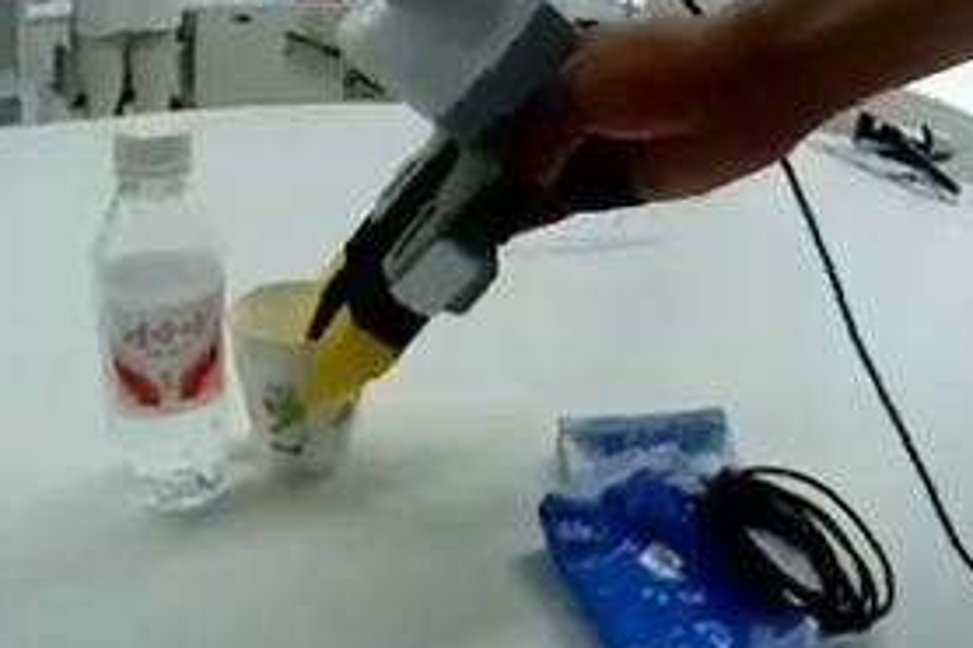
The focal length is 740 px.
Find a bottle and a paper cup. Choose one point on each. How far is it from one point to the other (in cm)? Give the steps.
Bottle: pixel (162, 309), depth ≈ 27.5 cm
Paper cup: pixel (302, 436), depth ≈ 35.1 cm
Gap in the image plane ≈ 6.9 cm
Depth gap = 35.1 - 27.5 = 7.6 cm
Straight-line distance = sqrt(gap in the image plane^2 + depth gap^2) = sqrt(6.9^2 + 7.6^2) = 10.3 cm
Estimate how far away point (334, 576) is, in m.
0.317
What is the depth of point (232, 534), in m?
0.329
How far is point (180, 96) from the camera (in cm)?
281.0
